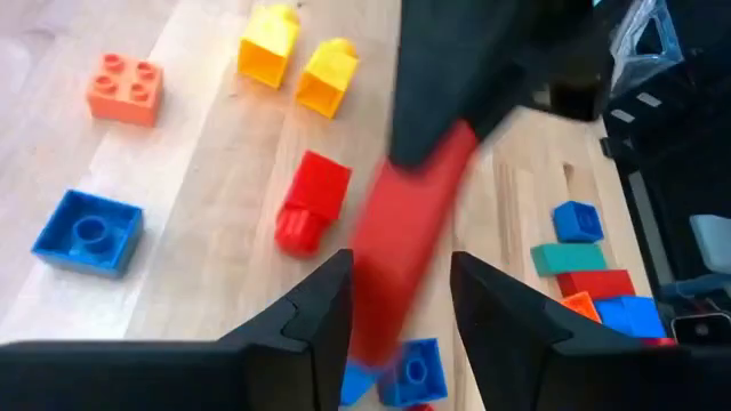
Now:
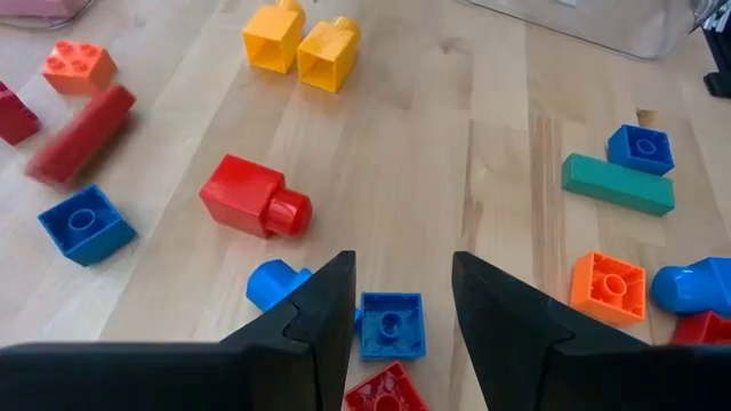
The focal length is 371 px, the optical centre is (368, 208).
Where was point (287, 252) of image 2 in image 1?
hidden
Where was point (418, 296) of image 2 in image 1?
[435, 341]
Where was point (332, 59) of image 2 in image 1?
[340, 88]
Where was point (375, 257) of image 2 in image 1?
hidden
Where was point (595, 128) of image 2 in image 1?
[538, 177]
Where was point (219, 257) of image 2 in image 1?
[230, 305]
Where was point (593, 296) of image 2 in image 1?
hidden
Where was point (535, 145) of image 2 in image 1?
[498, 190]
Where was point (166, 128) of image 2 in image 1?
[142, 141]
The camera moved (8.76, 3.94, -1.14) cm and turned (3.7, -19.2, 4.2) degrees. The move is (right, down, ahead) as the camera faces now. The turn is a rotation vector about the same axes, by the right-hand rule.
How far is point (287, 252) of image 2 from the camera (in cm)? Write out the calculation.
Match in image 1: hidden, so can't triangulate
Estimated depth ≈ 22.5 cm
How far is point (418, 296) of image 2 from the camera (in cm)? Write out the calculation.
Match in image 1: (435, 341)
Lens distortion: small
With the camera's turn undone = (435, 341) rotated by (-3.7, 19.2, -4.2) degrees = (594, 378)
Shift in x = 594 − 418 = 176 px
Pixels from centre = 594 − 368 = 226 px
Depth = (focal length × move right − pixels from centre × move ahead) ÷ shift = (371 × 8.76 − 226 × (-1.14)) ÷ 176 = (3249.96 − (-257.64)) ÷ 176 = 3507.6 ÷ 176 = 19.9 cm
